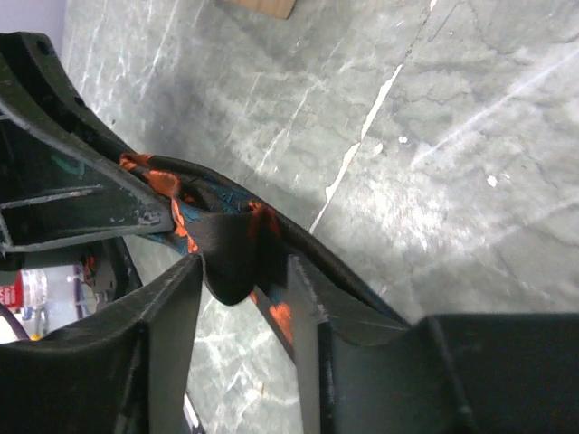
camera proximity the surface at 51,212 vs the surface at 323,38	The surface at 323,38
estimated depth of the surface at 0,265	30.2 cm
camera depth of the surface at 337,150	14.1 cm
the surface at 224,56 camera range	19.4 cm
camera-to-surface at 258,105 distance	17.5 cm
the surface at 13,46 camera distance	17.9 cm
